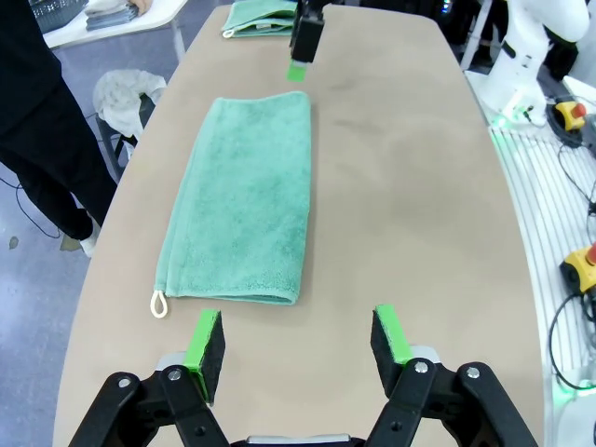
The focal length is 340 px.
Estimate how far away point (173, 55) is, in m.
2.17
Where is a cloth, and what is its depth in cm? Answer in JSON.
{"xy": [126, 93], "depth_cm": 120.1}
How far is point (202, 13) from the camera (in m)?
2.55
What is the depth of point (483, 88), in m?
0.75
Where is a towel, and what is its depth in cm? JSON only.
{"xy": [247, 206], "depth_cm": 43.5}
